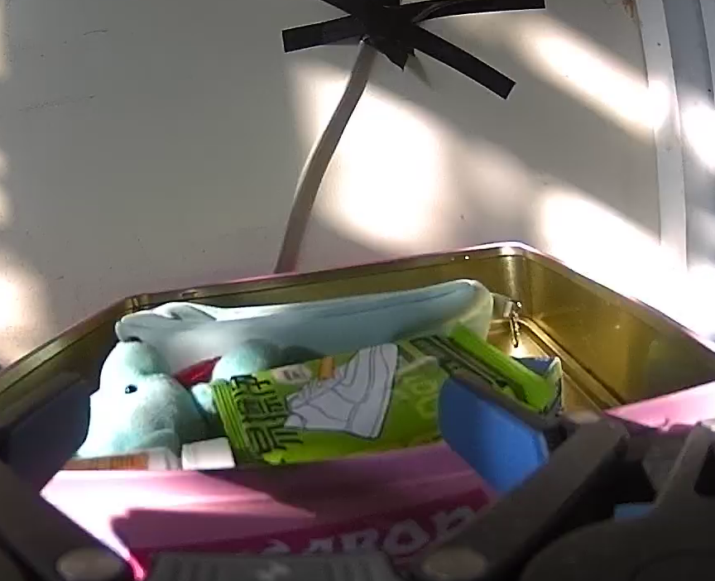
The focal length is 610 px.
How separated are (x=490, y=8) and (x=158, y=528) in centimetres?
47.4

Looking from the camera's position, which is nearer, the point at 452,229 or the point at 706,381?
the point at 706,381

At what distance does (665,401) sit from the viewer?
6.36 inches

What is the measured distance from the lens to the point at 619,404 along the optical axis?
0.29 meters

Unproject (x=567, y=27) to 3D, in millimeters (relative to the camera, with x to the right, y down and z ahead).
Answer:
(194, -227, 493)

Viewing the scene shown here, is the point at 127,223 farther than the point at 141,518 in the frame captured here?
Yes

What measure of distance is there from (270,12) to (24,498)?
46.2cm

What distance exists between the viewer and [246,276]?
499mm

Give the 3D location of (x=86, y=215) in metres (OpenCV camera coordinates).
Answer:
(-0.221, -0.060, 0.469)

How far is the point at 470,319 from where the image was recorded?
1.076 ft

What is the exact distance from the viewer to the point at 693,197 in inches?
19.73

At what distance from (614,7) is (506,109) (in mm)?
156

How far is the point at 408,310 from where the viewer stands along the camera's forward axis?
321 millimetres

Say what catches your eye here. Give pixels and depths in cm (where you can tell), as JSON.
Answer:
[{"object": "taped cable", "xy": [315, 160]}, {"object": "tin", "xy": [257, 513], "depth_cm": 15.8}, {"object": "toy", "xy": [141, 399], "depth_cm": 25.5}]

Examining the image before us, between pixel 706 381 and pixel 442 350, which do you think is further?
pixel 442 350

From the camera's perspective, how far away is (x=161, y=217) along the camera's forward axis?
1.571ft

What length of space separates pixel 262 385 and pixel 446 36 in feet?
1.14

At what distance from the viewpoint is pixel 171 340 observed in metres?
0.32
